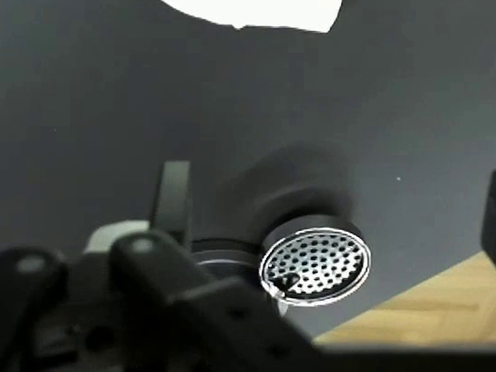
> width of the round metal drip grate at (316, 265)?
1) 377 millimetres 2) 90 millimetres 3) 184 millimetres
2) 90 millimetres
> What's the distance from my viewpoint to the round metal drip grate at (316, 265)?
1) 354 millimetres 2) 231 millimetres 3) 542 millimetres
3) 542 millimetres
